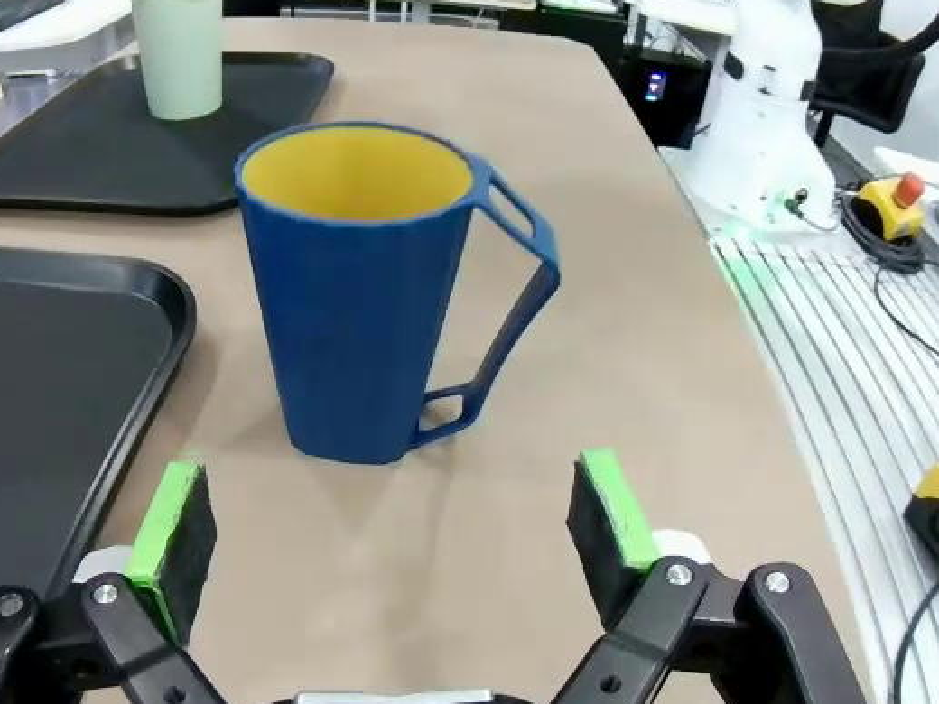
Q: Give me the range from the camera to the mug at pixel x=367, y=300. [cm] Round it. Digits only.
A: 19
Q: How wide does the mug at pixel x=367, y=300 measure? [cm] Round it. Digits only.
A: 10
